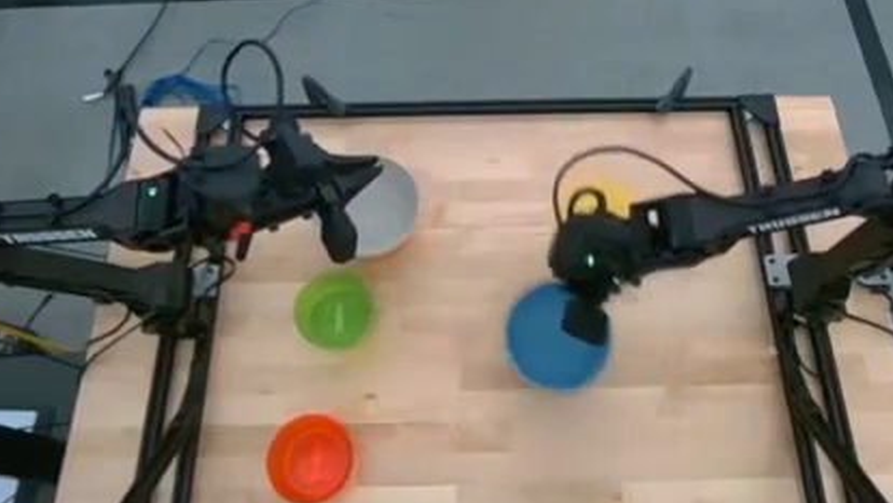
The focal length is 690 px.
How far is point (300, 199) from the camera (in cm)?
74.0
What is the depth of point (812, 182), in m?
0.70
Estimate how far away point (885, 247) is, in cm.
77.2
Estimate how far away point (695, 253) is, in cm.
73.9
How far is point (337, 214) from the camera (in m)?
0.74
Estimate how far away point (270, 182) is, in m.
0.74
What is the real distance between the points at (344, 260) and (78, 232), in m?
0.27
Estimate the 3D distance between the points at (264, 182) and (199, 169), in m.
0.10
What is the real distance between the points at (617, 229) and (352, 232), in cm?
29.1
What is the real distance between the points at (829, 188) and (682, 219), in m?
0.15
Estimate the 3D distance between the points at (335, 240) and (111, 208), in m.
0.23
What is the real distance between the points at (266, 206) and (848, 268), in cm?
68.7
